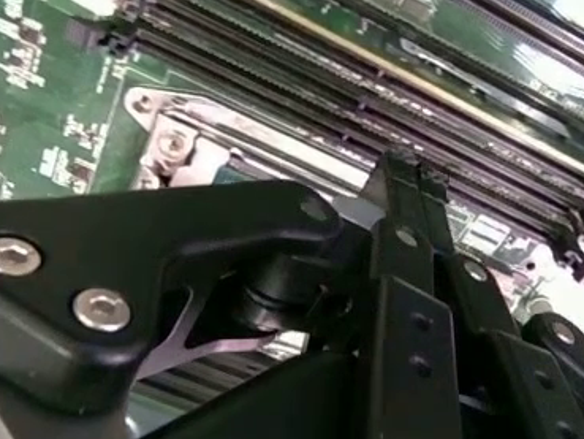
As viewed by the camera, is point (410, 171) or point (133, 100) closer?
point (410, 171)

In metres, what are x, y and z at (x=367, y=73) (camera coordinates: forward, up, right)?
(0.161, 0.037, 0.020)

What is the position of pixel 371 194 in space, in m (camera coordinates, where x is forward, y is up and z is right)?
(0.146, 0.006, 0.019)

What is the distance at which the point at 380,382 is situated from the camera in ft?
0.24

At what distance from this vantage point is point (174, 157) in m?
0.18

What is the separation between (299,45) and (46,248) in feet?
0.33

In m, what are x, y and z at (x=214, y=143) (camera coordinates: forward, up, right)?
(0.176, 0.021, -0.021)

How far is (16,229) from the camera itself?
8.0 cm

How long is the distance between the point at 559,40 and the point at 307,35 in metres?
0.06

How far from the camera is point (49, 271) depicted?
7.6 cm

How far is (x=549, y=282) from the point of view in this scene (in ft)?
0.64

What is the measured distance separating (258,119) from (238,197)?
74 millimetres

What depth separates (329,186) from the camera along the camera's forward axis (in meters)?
0.18

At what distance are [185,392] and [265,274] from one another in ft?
0.47

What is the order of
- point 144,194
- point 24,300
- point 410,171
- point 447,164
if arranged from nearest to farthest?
point 24,300, point 144,194, point 410,171, point 447,164

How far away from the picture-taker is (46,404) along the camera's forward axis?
73 mm

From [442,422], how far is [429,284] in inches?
1.38

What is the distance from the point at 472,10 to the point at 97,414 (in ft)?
0.40

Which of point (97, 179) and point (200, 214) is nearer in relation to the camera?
point (200, 214)

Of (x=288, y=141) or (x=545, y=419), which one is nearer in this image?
(x=545, y=419)

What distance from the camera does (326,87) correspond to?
166 millimetres

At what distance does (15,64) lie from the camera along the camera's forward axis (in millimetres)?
177

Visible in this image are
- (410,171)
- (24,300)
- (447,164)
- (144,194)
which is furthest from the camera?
(447,164)
